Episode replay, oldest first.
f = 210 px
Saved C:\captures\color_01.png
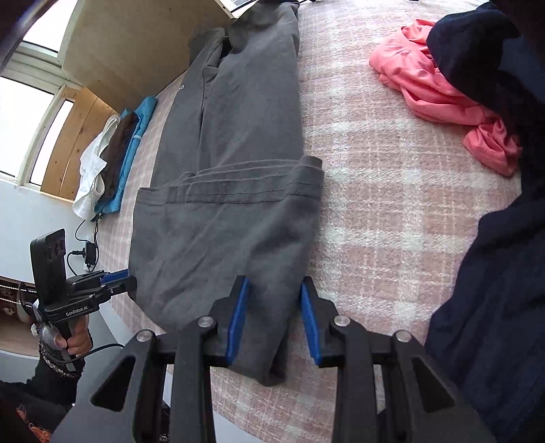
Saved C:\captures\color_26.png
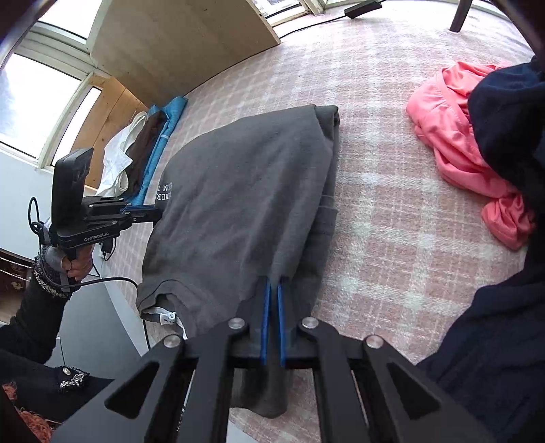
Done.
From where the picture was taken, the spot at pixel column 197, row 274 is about 0.186 m away.
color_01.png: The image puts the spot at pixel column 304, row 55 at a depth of 0.174 m.
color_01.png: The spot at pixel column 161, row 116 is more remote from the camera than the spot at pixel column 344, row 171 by 0.225 m.
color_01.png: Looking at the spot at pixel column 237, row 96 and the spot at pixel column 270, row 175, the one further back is the spot at pixel column 237, row 96.
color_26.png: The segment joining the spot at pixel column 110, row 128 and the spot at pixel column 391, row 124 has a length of 0.822 m.
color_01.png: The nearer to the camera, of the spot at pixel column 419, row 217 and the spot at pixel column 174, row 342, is the spot at pixel column 174, row 342.
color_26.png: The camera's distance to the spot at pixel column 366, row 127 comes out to 0.157 m.
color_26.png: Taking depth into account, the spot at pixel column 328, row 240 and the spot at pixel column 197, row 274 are 0.123 m apart.
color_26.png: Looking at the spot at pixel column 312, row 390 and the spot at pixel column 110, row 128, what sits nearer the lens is the spot at pixel column 312, row 390.
